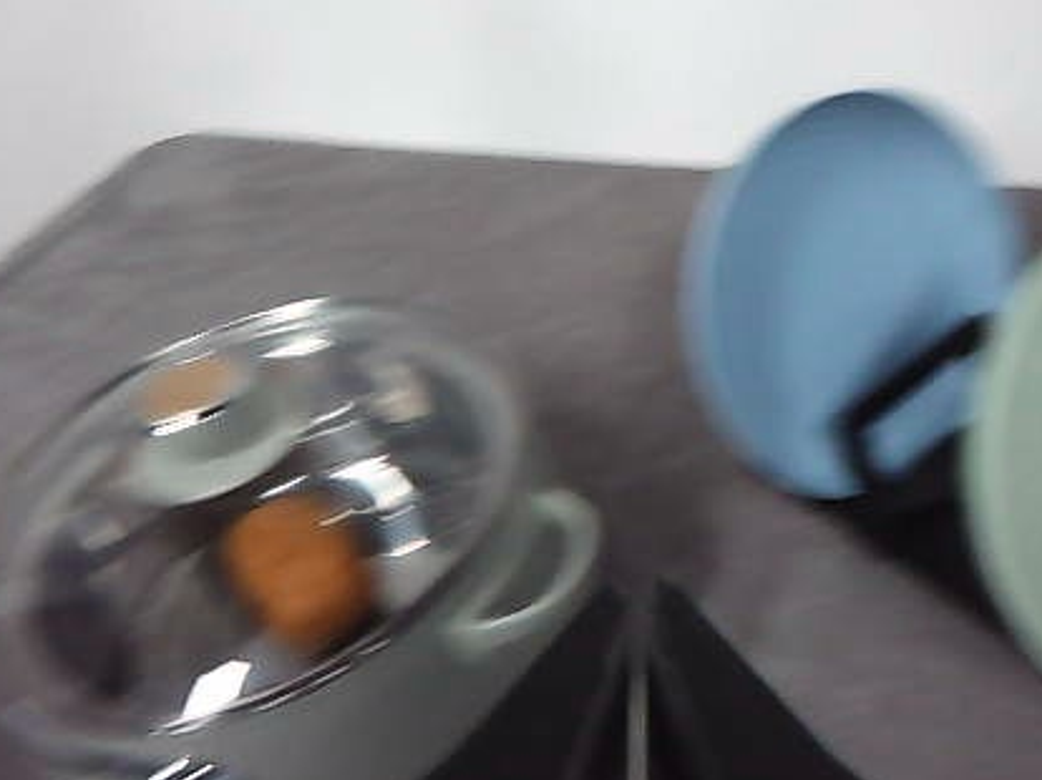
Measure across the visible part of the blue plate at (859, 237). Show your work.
Real size ≈ 18.8 cm
Opposite edges: (718, 426), (944, 127)
Size in the image = √((944 − 718)² + (426 − 127)²) = 375 px
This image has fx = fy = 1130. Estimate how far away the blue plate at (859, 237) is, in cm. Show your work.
Distance from the camera = focal length × real size ÷ size in the image = 1130 × 18.8 ÷ 375 = 56.7 cm
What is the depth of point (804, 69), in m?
0.790
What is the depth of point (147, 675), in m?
0.527
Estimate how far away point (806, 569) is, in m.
0.564
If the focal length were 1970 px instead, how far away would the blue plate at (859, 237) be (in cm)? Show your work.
Distance from the camera = focal length × real size ÷ size in the image = 1970 × 18.8 ÷ 375 = 98.8 cm
